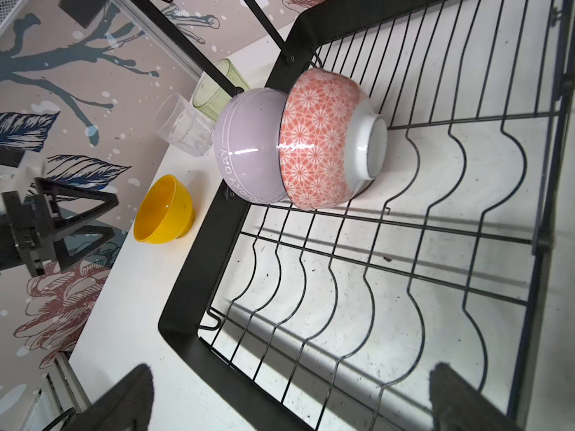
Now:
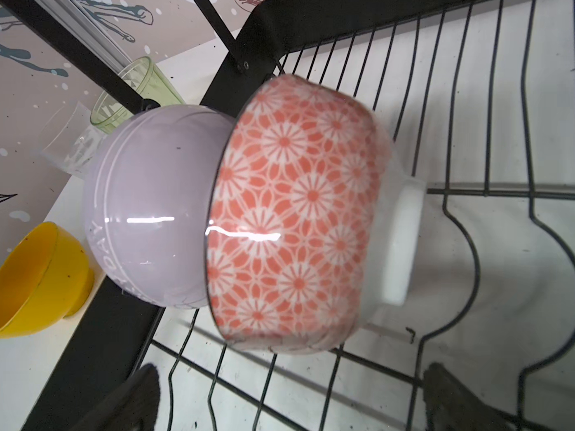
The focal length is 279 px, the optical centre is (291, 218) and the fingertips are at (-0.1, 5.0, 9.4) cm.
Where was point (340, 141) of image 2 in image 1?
[332, 96]
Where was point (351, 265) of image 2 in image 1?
[337, 148]
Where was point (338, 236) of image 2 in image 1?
[331, 135]
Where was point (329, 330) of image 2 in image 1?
[330, 180]
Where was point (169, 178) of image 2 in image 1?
[257, 124]
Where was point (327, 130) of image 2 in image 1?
[327, 92]
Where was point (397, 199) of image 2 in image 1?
[360, 121]
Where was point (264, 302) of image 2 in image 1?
[302, 165]
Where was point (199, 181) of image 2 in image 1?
[270, 125]
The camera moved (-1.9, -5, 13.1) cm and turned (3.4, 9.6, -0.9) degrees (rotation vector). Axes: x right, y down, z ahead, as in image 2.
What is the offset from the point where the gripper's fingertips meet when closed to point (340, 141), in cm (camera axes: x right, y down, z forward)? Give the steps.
Match in image 1: (332, 96)
Lens distortion: small
With the camera's turn undone = (332, 96) rotated by (-3.4, -9.6, 0.9) degrees = (286, 117)
Parallax in x = 286 - 340 = -54 px
Pixels from centre = 286 - 291 = -5 px
Depth = (focal length * move right - pixels from centre * move ahead) / parallax = (279 * (-1.9) - (-5) * 13.1) / (-54) = (-530.1 - (-65.5)) / (-54) = -464.6 / (-54) = 8.6 cm
Right of the camera: about 1.5 cm
Down from the camera: about -2.2 cm
Offset = (right, down, depth) - fingertips = (1.5, -2.2, 8.6) - (-0.1, 5.0, 9.4) = (1.6, -7.2, -0.8) cm
If I closed now, would that point be between the fingertips? no
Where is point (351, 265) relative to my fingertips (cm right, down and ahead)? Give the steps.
Match in image 1: (337, 148)
Lens distortion: small, but non-square pixels can throw off triangulation
Estimated depth: about 8.3 cm
Right of the camera = (x - centre x) * depth / focal length = (351 - 291) * 8.3 / 279 = 1.8 cm
Down from the camera = (y - centre y) * depth / focal length = (265 - 218) * 8.3 / 279 = 1.4 cm
Offset = (right, down, depth) - fingertips = (1.8, 1.4, 8.3) - (-0.1, 5.0, 9.4) = (1.9, -3.6, -1.1) cm
If I closed now, would that point be between the fingertips? no
